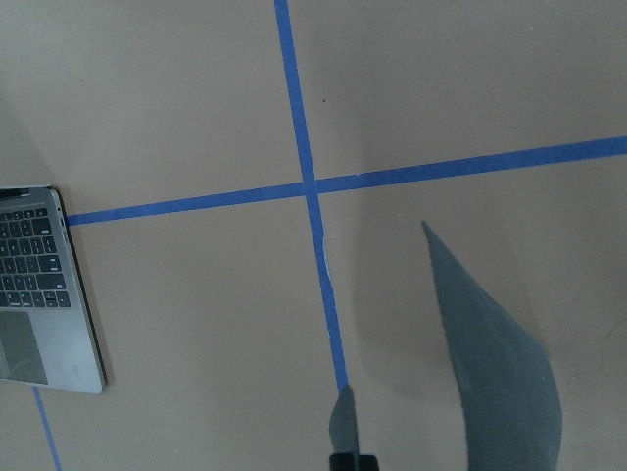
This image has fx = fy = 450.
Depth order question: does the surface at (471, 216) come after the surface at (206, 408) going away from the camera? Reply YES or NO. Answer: NO.
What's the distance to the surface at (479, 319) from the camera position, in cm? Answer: 29.4 cm or so.
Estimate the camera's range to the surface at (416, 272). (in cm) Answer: The camera is 30.6 cm from the surface at (416, 272).
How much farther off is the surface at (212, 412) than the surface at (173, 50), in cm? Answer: Around 6.5 cm deeper.
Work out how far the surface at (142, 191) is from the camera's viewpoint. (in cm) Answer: The depth is 39.0 cm.
